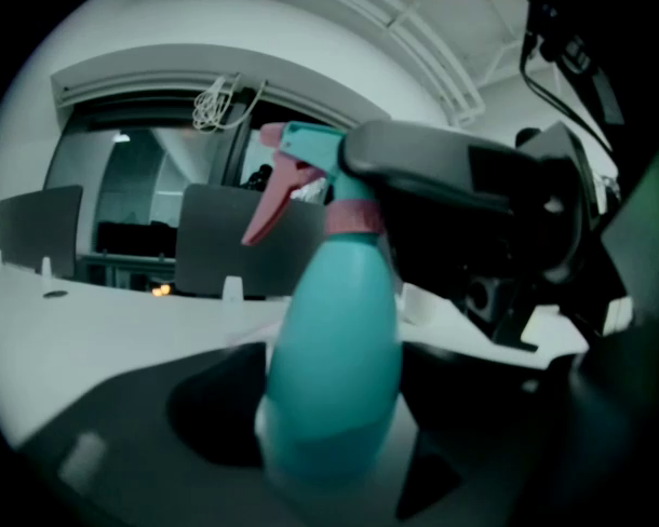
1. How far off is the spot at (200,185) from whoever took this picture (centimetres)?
Measured from the camera, the spot at (200,185) is 27.3 centimeters away.
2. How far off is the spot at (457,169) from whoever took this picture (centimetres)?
Measured from the camera, the spot at (457,169) is 4.5 centimeters away.
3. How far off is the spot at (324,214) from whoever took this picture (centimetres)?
Measured from the camera, the spot at (324,214) is 39.7 centimeters away.
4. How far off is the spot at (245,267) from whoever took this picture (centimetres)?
Measured from the camera, the spot at (245,267) is 33.1 centimeters away.
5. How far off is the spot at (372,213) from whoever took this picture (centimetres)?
Measured from the camera, the spot at (372,213) is 7.3 centimeters away.
